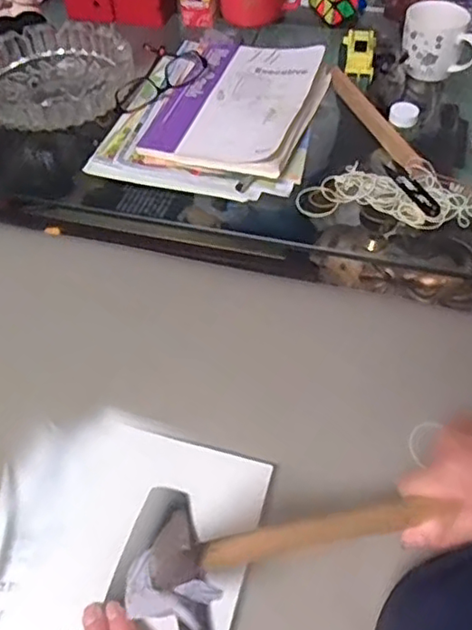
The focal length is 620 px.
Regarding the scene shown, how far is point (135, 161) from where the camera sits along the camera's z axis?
2.353 feet

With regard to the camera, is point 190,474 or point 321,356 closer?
point 190,474

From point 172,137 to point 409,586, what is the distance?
533mm

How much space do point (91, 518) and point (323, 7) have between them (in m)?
0.829

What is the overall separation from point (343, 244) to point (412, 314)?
10.17 inches

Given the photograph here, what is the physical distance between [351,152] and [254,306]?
0.676 m

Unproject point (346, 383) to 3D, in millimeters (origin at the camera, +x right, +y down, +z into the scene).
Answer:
(107, 66, 597)

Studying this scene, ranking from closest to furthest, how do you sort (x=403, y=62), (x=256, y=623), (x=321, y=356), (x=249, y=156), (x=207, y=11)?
(x=256, y=623)
(x=321, y=356)
(x=249, y=156)
(x=403, y=62)
(x=207, y=11)

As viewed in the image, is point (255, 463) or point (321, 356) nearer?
point (255, 463)

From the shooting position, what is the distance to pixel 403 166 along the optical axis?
2.288ft

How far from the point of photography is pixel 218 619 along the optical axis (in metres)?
0.455

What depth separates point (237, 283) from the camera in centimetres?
68.1

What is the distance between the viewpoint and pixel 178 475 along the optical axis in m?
0.521

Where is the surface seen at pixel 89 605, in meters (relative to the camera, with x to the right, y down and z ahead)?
(-0.108, 0.213, 0.471)

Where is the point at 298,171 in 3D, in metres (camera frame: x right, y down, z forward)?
(0.074, -0.170, 0.720)

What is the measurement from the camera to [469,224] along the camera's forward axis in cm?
64.3

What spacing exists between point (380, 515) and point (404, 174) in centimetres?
42.9

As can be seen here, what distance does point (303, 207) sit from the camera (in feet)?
2.205

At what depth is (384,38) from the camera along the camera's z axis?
122.4 centimetres

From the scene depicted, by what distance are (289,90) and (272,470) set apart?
466mm

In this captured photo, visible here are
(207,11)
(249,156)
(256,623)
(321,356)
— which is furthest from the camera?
(207,11)

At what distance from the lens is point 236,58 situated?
0.839 meters

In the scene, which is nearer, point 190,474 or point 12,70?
point 190,474
